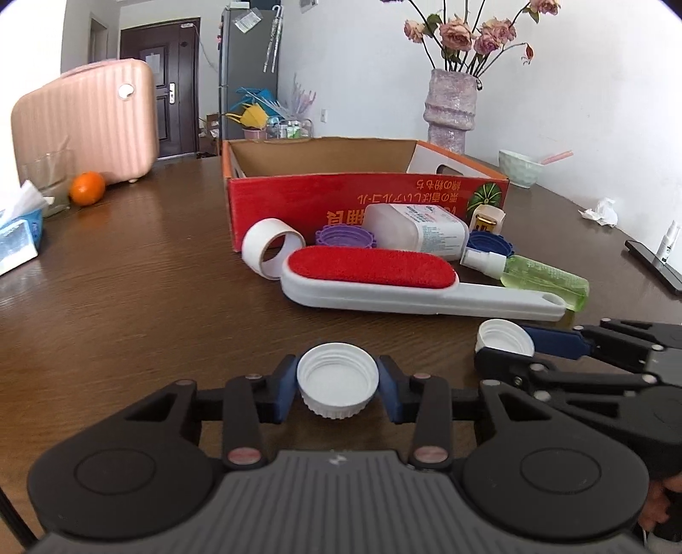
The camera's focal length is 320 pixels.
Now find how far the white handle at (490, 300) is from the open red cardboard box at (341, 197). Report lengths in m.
roughly 0.153 metres

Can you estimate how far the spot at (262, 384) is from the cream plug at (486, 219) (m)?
roughly 0.288 metres

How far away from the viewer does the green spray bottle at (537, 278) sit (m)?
roughly 0.235 metres

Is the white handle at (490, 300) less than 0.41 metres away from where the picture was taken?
yes

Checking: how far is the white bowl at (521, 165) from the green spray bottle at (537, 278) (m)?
roughly 0.491 metres

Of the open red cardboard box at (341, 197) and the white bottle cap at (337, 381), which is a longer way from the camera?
the open red cardboard box

